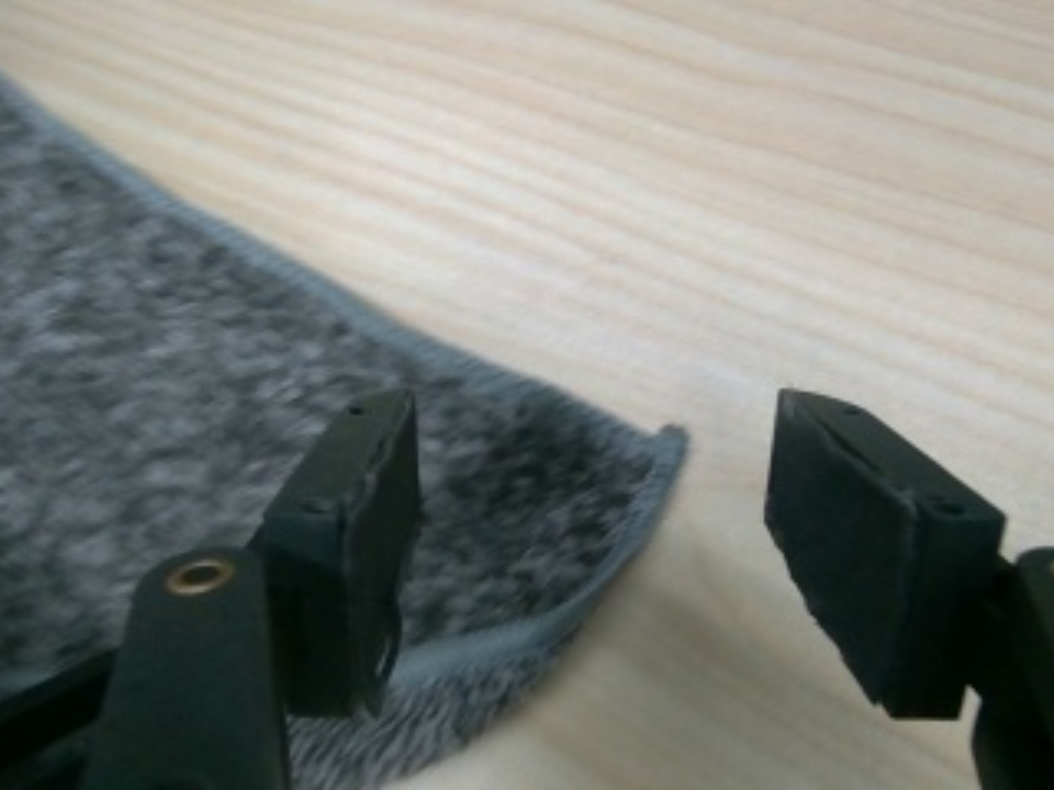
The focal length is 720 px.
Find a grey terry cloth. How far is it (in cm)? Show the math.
Location: (100, 363)
Endpoints: (21, 672), (255, 245)
Size in the image = sqrt((255 - 21)**2 + (672 - 245)**2) = 487 px
Real size ~ 9.8 cm
Depth = focal length * real size / size in the image = 720 * 9.8 / 487 = 14.5 cm
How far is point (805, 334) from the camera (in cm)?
14.6
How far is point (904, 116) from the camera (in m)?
0.162
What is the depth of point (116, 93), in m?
0.191
